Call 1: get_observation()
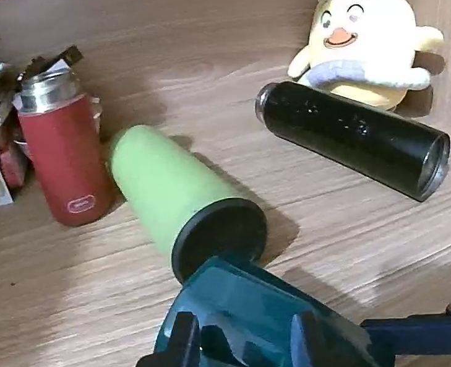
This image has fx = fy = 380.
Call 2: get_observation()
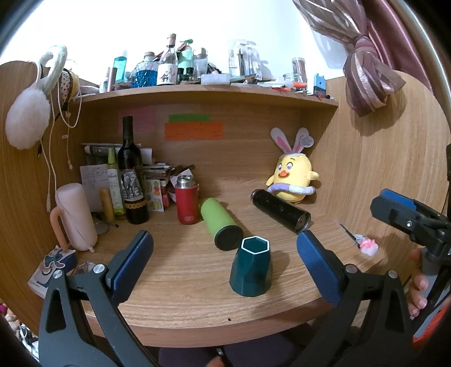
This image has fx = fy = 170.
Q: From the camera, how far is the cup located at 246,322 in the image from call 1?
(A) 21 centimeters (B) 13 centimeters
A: (B)
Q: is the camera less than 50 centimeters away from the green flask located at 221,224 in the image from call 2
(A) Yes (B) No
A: (A)
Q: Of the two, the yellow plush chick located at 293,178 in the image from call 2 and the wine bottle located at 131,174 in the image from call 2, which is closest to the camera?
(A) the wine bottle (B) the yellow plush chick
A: (A)
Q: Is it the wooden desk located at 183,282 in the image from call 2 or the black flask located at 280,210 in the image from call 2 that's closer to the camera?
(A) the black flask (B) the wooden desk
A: (B)
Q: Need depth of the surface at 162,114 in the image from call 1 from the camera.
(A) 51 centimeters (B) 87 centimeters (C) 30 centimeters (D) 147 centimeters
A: (A)
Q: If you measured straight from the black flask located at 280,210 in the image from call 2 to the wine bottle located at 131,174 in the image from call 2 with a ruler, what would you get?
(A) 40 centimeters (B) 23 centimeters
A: (A)
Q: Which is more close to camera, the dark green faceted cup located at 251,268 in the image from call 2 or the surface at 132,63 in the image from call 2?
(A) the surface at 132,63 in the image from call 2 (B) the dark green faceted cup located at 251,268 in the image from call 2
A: (B)
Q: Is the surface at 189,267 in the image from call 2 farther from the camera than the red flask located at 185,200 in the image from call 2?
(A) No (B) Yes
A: (A)
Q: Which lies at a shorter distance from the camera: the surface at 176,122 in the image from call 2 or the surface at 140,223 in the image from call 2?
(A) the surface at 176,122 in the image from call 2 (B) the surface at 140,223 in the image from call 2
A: (B)
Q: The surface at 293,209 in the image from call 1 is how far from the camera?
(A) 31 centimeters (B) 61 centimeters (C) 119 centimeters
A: (A)
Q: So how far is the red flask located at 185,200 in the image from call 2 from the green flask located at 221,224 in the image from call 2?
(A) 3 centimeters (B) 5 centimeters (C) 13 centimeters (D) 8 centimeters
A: (C)
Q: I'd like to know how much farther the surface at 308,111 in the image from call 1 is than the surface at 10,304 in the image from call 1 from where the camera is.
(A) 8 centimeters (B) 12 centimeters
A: (B)
